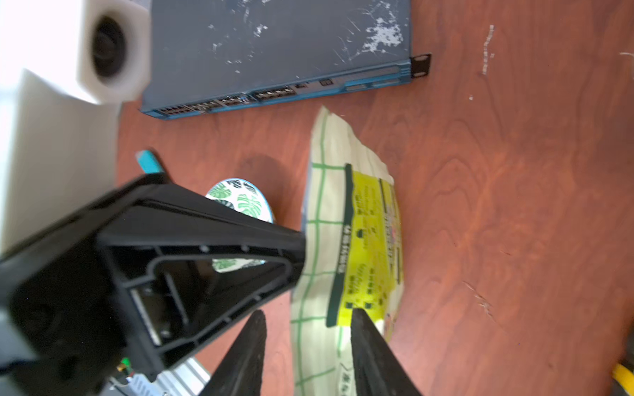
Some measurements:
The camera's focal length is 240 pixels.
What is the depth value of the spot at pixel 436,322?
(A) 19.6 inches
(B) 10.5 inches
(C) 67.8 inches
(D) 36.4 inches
B
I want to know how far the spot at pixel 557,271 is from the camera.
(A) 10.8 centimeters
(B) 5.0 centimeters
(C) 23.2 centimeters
C
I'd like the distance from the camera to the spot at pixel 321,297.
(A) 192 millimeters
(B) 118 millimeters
B
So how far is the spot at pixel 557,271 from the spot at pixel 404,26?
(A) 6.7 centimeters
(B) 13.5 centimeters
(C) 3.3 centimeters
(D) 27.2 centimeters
D
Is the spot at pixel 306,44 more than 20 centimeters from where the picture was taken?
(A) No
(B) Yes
B
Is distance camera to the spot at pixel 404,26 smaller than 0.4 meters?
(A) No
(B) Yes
B
